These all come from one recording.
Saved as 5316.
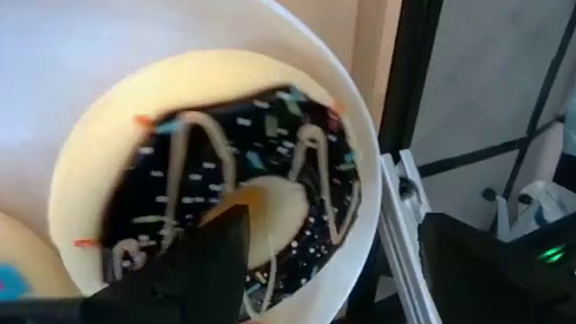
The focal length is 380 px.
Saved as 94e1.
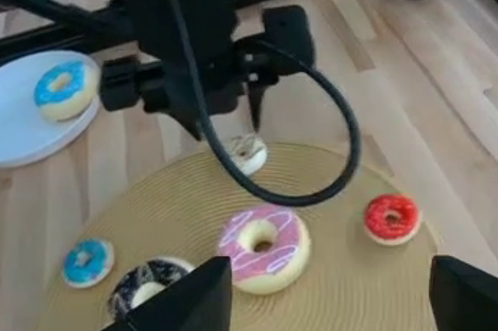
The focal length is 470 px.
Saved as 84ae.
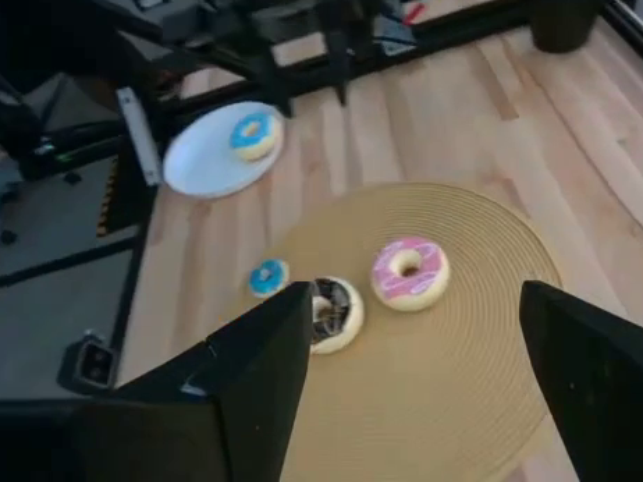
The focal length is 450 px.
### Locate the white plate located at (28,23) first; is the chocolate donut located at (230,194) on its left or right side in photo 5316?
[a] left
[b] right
b

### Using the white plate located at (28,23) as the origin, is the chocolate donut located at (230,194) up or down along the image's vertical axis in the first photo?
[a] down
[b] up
a

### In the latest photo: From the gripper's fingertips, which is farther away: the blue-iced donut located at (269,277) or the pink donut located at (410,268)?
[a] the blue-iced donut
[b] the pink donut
a

